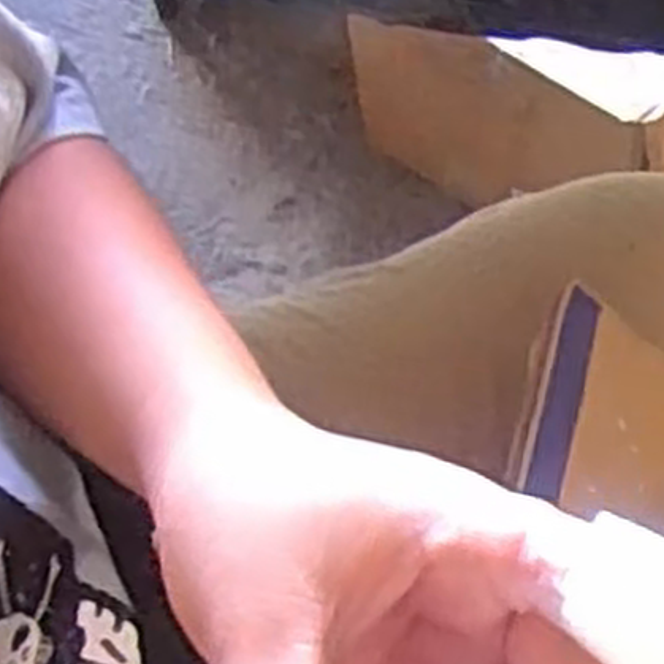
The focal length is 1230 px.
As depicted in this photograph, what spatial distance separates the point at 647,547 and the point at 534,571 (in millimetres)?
22

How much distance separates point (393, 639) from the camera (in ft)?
0.897

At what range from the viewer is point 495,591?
0.244 meters

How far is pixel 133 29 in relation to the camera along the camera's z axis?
1.291 meters

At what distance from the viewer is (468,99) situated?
3.171 feet

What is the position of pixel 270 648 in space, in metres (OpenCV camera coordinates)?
(-0.011, 0.061, 0.247)

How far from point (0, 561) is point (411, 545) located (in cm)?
13.1

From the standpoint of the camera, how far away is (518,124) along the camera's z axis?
3.103 feet

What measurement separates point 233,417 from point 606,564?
104 mm

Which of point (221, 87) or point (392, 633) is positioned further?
point (221, 87)

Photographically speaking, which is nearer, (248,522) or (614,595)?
(614,595)

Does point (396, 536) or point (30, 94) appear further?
point (30, 94)

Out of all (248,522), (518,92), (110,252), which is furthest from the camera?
(518,92)

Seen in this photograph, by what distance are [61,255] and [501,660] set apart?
0.183 meters

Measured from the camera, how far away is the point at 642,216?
54.7cm

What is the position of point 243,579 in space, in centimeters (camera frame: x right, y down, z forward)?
(-1.8, 5.0, 25.8)

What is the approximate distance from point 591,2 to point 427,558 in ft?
0.858

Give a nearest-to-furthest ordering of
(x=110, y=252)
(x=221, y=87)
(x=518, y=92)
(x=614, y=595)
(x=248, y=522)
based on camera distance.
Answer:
(x=614, y=595), (x=248, y=522), (x=110, y=252), (x=518, y=92), (x=221, y=87)

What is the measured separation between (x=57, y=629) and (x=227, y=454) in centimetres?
10.4

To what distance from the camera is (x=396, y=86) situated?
3.363 feet

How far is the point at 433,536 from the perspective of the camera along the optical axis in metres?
0.248

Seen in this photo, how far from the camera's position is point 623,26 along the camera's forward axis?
442mm

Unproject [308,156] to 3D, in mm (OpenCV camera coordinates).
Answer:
(-24, -176, 1226)
